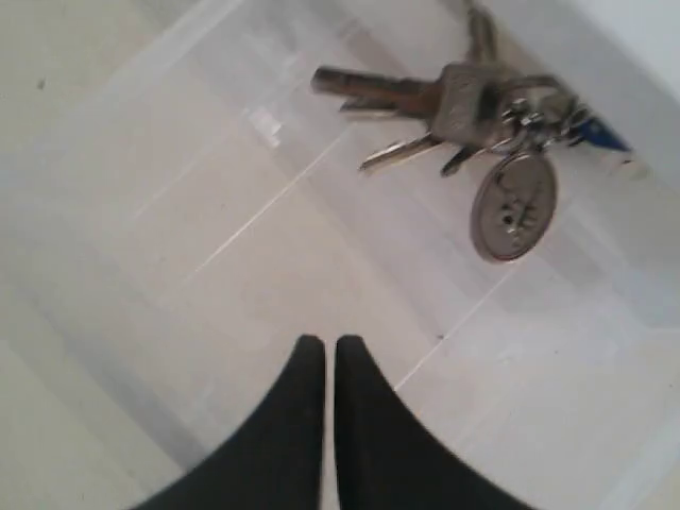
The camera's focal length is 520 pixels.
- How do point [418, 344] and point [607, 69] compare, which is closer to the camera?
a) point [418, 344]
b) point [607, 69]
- b
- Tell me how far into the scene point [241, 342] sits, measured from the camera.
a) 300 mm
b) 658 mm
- a
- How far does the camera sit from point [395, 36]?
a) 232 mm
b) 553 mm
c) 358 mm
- c
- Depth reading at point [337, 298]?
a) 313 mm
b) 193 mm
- a
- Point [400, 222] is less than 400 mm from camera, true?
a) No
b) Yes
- b
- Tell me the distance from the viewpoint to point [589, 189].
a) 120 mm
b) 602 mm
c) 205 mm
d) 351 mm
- d
